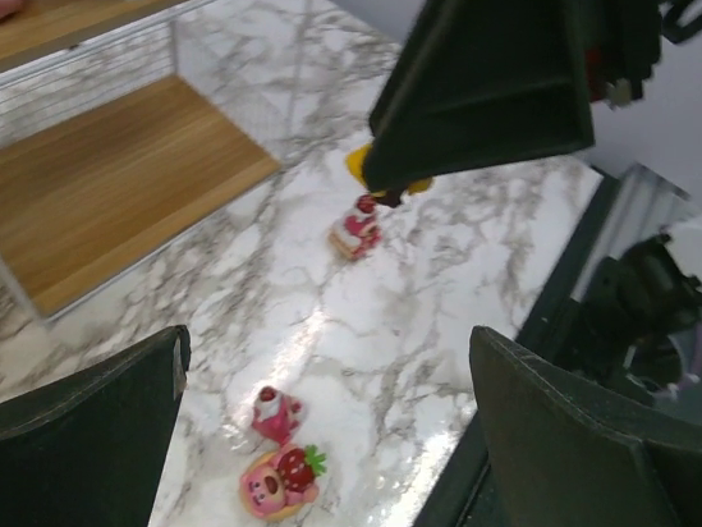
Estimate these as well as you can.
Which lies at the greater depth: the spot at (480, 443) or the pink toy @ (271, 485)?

the spot at (480, 443)

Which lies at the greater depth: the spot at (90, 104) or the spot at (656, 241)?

the spot at (90, 104)

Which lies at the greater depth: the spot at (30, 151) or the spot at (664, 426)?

the spot at (30, 151)

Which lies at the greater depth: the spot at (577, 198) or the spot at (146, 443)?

the spot at (577, 198)

